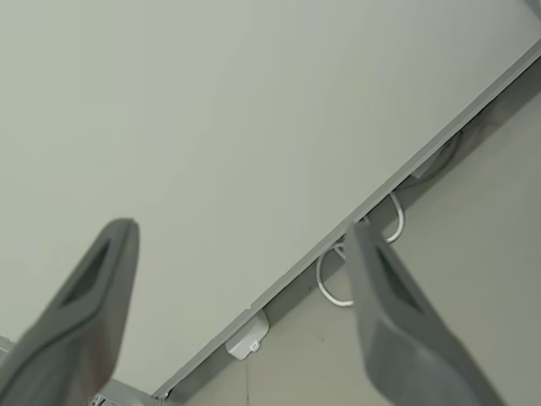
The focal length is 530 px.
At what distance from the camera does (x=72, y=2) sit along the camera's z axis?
0.633 m

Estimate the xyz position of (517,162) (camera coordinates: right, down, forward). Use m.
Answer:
(0.345, -0.057, 0.748)

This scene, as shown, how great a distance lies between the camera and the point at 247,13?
665mm

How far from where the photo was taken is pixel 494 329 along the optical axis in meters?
0.634

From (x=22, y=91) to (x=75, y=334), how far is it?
2.278ft

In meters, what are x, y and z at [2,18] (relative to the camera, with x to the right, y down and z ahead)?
(-0.331, -0.228, 0.632)

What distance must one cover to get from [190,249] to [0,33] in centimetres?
41.0

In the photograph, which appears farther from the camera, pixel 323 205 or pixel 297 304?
pixel 297 304

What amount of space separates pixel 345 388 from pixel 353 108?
0.401 metres

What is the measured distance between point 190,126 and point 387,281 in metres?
0.671

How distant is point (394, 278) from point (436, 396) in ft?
0.080

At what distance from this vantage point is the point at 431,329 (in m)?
0.079

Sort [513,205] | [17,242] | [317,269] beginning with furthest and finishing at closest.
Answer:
1. [317,269]
2. [17,242]
3. [513,205]

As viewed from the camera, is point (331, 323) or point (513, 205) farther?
point (331, 323)

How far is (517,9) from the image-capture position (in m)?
0.705

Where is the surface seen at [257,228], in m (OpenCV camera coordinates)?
(-0.022, 0.041, 0.840)

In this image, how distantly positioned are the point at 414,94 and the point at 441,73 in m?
0.044

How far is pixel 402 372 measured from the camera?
0.251 feet

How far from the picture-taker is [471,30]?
28.04 inches

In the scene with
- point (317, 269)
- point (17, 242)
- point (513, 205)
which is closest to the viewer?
point (513, 205)

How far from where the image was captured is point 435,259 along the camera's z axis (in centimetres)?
76.6

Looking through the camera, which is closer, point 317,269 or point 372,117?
point 372,117

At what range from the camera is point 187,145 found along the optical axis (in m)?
0.750
